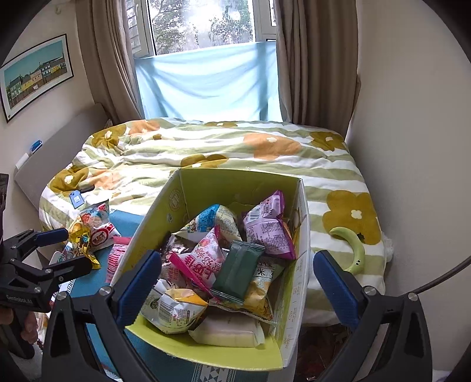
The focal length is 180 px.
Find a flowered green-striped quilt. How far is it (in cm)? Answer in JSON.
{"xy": [235, 146], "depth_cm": 91.2}
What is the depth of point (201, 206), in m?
0.40
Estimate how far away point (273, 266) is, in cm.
27.6
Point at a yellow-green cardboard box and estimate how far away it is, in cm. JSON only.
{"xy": [182, 200], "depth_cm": 37.9}
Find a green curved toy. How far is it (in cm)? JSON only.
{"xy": [355, 250], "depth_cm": 48.7}
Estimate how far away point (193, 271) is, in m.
0.24
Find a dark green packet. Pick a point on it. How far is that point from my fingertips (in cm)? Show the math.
Where the fingertips would meet: at (237, 250), depth ≈ 12.9 cm
Dark green packet: at (239, 271), depth ≈ 24.2 cm
Forward = object depth − fingertip depth = 24.2 − 12.9 = 11.3 cm
Right of the fingertips ≈ 0.4 cm
Down from the fingertips ≈ 6.4 cm
Distance = √(forward² + right² + down²) = √(11.3² + 0.4² + 6.4²) = 13.0 cm
